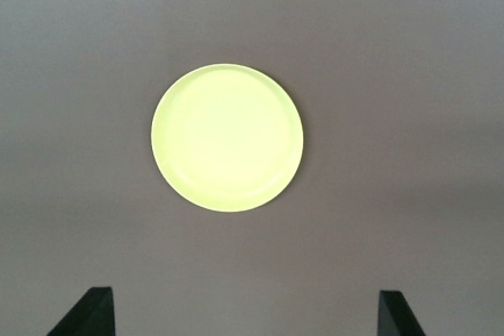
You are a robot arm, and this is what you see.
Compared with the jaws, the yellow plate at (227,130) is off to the left.
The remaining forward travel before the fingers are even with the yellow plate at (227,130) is 402 mm.
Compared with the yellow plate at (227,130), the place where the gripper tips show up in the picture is lower.
